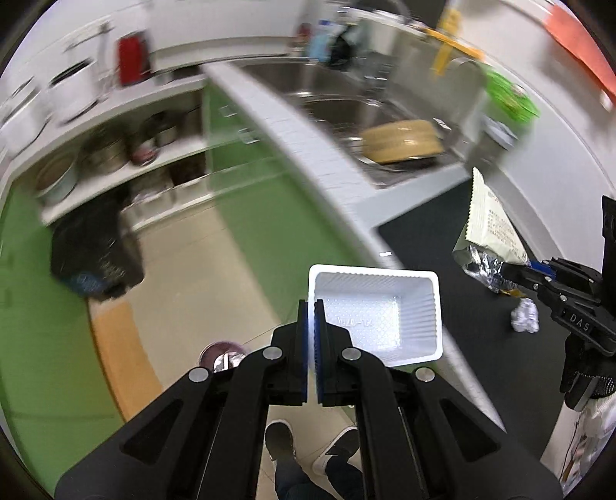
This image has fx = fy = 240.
Query: Figure out the depth difference between pixel (327, 312) and the closer pixel (278, 383)
Answer in a sentence.
Result: How much farther pixel (327, 312) is than pixel (278, 383) from the camera: 0.070 m.
Query: How far does pixel (219, 253) lie from the point of view of this shot? Answer in a sentence.
Result: From the lens, pixel (219, 253) is about 1.153 m away.
Query: I need to know: is pixel (373, 187) over 0.7 m from the camera? Yes or no?
Result: no
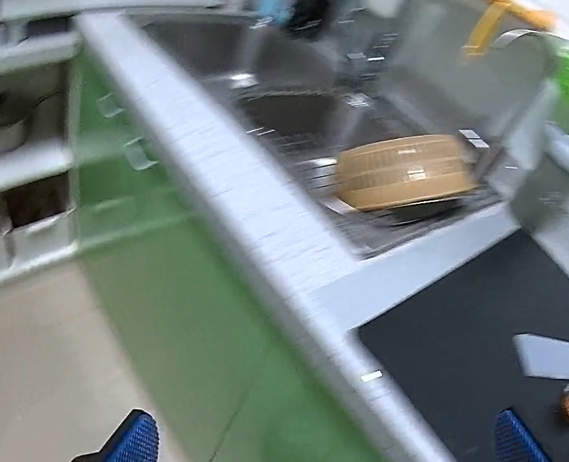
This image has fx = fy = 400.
Query: Figure out the depth difference between pixel (245, 345) and the closer pixel (145, 442)
Answer in a sentence.
Result: How much farther pixel (245, 345) is than pixel (145, 442) from the camera: 0.333 m.
Query: How far does pixel (223, 265) lie from the point of view of this shot? Answer in a sentence.
Result: From the lens, pixel (223, 265) is about 0.410 m away.
Query: I need to know: is pixel (273, 111) over 1.3 m from the camera? Yes or no?
Result: no
